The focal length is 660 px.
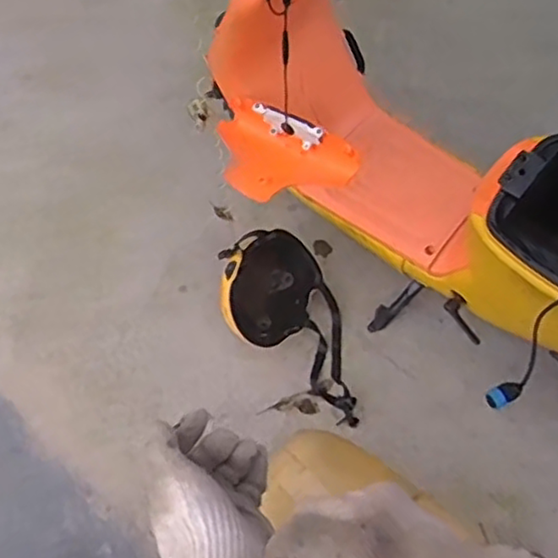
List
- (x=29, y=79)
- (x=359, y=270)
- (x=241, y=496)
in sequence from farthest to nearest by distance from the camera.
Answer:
(x=29, y=79)
(x=359, y=270)
(x=241, y=496)

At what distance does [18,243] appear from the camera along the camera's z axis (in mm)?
1674

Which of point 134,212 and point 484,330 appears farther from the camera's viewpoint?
point 134,212

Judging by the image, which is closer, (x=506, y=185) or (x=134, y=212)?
(x=506, y=185)

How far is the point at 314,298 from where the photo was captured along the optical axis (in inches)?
60.63

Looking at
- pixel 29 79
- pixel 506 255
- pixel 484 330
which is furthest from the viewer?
pixel 29 79

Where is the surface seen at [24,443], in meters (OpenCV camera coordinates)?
(-0.517, 0.321, 1.427)

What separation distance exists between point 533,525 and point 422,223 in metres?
0.615

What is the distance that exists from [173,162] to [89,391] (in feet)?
2.122

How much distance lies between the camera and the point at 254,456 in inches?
21.54

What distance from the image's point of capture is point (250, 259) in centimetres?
151.8

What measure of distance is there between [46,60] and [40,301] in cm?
85.9

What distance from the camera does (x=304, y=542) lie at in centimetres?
43.4

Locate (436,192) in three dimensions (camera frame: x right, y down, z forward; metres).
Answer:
(0.338, -0.188, 1.400)

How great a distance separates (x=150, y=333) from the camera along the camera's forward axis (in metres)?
1.562

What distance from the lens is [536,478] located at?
141.1 cm

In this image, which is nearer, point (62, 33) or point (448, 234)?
point (448, 234)

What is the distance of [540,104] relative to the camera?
170.1 centimetres

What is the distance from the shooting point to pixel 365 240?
143.8cm

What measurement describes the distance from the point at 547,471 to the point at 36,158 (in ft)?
4.739

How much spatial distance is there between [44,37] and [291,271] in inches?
47.95

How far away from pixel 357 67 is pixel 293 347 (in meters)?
0.645

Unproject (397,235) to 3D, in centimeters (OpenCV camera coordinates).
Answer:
(24.8, -9.5, 138.4)
